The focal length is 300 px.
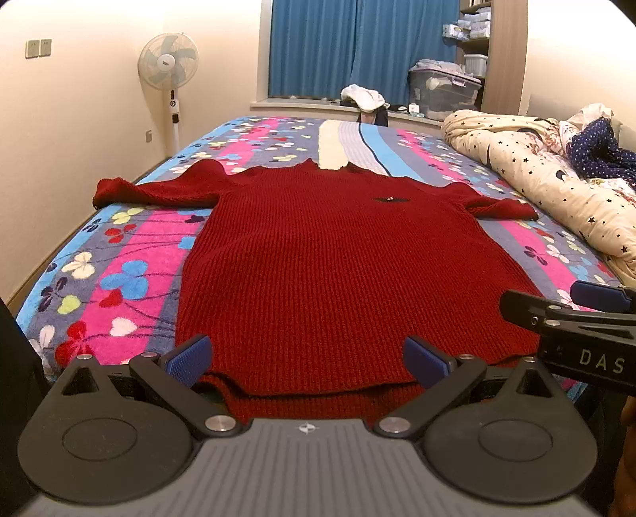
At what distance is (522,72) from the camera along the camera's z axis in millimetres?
1661

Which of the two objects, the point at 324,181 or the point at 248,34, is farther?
the point at 248,34

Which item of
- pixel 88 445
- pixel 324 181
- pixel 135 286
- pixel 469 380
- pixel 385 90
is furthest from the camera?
pixel 385 90

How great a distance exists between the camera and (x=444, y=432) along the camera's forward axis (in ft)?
0.175

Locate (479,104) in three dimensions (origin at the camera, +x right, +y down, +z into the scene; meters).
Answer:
(1.494, -1.424, 2.004)

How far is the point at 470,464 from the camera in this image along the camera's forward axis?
0.042 meters

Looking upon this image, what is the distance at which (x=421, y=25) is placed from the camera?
2039 mm

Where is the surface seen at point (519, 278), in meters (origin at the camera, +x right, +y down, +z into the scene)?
(0.327, 0.020, 0.379)

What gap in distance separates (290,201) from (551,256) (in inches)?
22.58

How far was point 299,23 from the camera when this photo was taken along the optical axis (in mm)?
2096

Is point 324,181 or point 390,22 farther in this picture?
point 390,22

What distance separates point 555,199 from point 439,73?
185.1 centimetres

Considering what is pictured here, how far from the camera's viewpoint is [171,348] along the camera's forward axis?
261 millimetres

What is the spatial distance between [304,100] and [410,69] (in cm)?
109.3

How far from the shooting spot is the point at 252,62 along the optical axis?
5.976 ft

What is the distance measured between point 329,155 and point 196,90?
5.507 ft

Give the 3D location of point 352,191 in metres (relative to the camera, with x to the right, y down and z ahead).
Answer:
(0.086, -0.151, 0.585)

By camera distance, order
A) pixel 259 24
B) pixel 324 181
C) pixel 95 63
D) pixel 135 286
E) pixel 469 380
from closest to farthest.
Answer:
1. pixel 469 380
2. pixel 135 286
3. pixel 324 181
4. pixel 95 63
5. pixel 259 24

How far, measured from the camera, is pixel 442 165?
1.006 meters

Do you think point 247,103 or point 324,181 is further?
point 247,103

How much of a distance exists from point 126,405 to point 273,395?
181 mm

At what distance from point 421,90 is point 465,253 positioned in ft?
7.969

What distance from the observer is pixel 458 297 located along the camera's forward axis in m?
0.337
